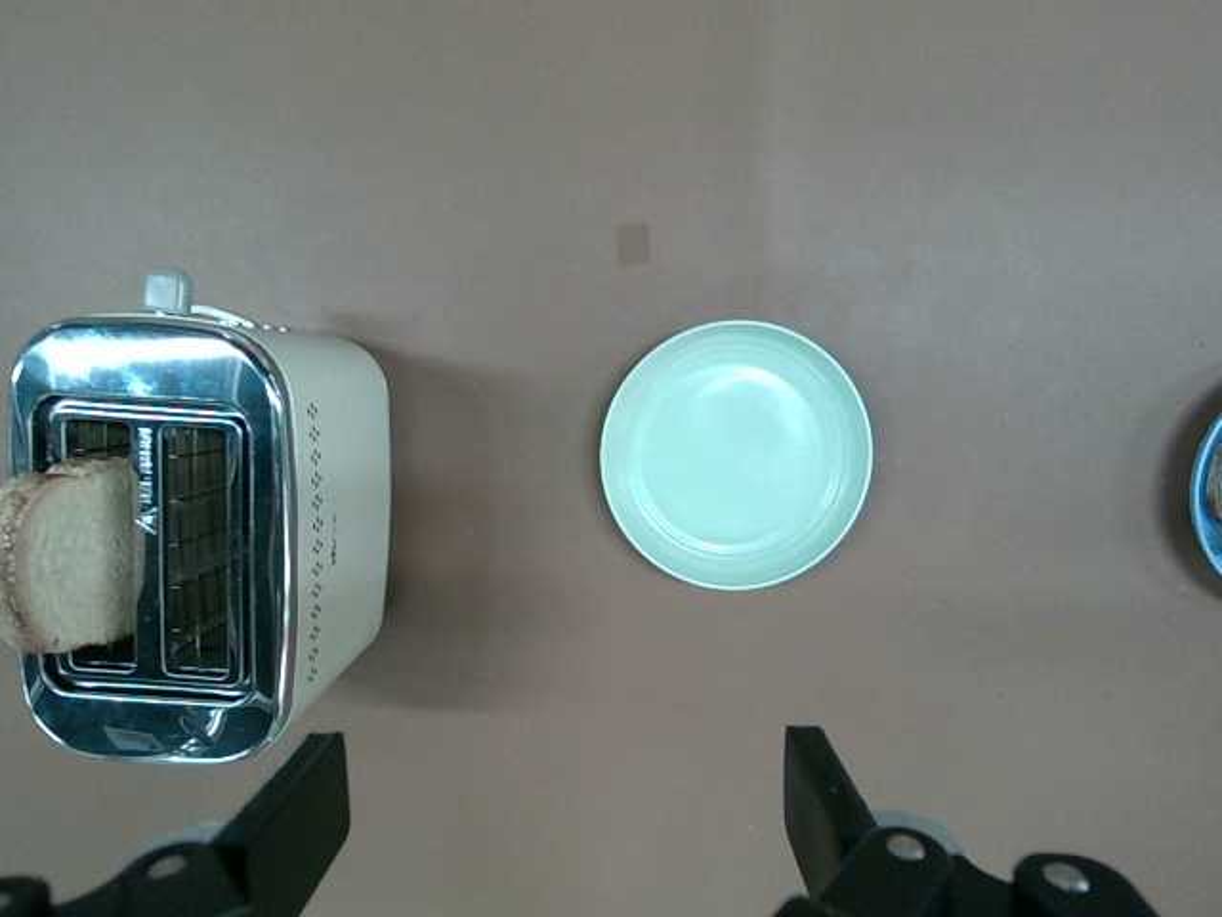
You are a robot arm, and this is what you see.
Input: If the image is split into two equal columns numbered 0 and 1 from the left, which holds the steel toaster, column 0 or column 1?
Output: column 0
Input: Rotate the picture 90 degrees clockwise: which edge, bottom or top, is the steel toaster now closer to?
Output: top
